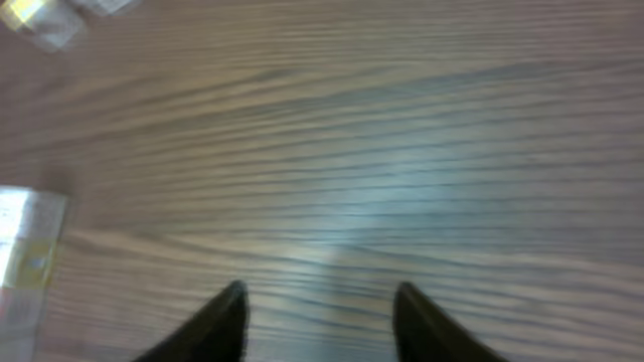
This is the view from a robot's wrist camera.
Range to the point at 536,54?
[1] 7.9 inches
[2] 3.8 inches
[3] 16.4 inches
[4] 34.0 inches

[1]

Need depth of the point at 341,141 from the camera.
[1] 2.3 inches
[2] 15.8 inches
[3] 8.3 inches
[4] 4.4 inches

[3]

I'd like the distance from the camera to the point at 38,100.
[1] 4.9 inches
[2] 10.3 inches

[2]

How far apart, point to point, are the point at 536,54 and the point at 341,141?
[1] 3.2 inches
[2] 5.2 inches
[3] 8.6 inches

[2]

